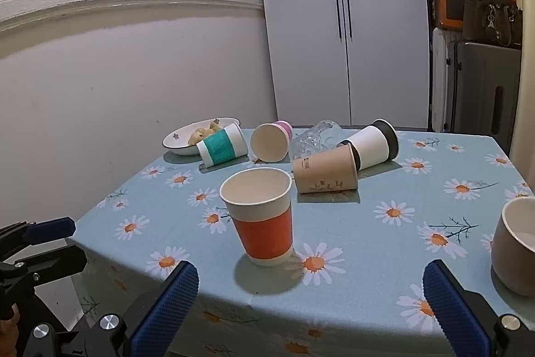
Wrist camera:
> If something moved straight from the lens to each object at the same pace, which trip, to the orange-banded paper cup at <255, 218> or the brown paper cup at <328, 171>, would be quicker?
the orange-banded paper cup
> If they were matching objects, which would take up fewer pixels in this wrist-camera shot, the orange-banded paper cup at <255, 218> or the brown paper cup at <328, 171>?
the brown paper cup
